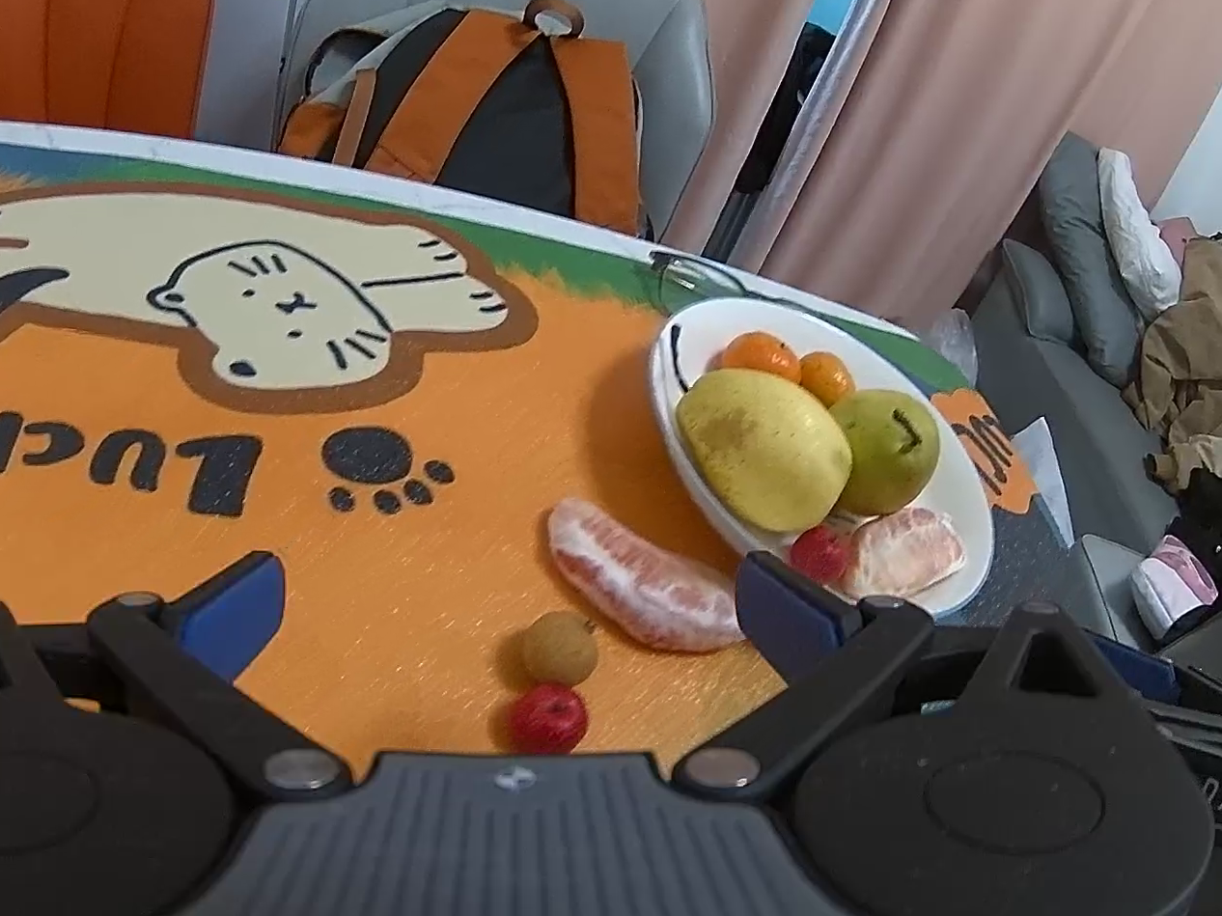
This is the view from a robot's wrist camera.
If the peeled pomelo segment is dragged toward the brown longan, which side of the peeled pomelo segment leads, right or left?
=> Left
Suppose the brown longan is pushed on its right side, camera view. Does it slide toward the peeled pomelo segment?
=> No
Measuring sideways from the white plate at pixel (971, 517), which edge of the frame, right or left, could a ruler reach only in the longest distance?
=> Left
